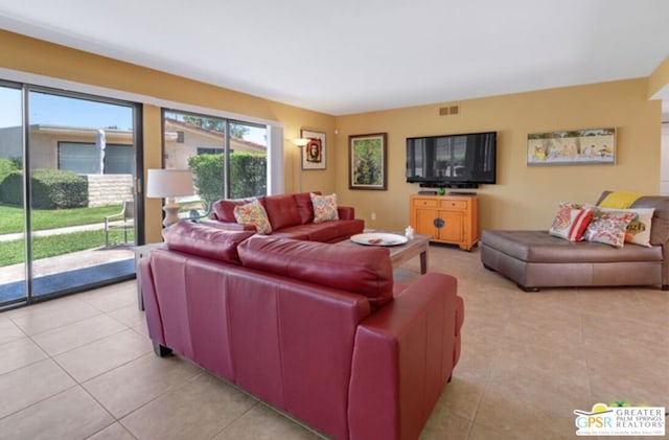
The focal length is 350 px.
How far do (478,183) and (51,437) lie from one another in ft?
18.1

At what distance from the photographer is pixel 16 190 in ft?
10.2

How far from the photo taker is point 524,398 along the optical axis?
1.80 metres

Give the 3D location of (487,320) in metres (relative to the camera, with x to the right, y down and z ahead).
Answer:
(1.23, 0.81, 2.79)

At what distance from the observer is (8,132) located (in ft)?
9.93

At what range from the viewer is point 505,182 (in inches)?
208

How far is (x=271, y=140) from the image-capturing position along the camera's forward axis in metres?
5.59

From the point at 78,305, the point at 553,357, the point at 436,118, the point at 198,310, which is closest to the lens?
the point at 198,310

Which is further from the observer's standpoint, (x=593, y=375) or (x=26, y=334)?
(x=26, y=334)

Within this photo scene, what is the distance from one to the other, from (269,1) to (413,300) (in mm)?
2344

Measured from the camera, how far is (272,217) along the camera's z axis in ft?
14.5

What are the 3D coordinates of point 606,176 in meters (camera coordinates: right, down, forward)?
(3.62, -0.58, 4.62)

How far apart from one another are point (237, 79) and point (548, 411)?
444cm

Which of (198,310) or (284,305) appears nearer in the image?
(284,305)

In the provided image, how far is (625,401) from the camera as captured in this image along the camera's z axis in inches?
70.0

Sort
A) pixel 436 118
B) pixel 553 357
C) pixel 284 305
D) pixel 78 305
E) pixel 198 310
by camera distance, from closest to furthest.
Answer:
pixel 284 305, pixel 198 310, pixel 553 357, pixel 78 305, pixel 436 118

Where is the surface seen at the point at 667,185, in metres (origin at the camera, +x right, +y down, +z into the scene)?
(6.59, -0.68, 6.87)

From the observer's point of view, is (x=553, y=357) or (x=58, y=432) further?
(x=553, y=357)

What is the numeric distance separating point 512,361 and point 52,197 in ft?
13.7

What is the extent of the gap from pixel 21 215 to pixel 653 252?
5974 millimetres

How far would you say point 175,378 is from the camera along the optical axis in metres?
2.00

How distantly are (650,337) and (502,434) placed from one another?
176 cm

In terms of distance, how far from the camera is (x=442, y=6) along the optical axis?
2.58 meters
